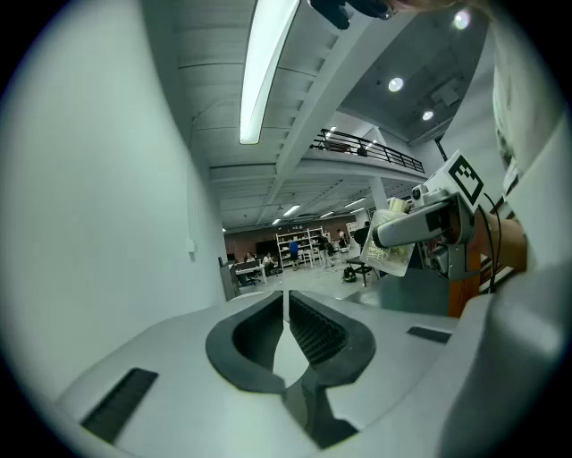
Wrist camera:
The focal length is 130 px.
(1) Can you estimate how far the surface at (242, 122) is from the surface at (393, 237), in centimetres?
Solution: Around 119.9 centimeters.
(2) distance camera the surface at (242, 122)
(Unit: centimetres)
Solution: Around 86.6 centimeters.
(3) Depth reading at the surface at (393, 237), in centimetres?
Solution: Around 12.1 centimeters.
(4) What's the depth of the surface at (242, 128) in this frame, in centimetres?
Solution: Around 91.7 centimeters.
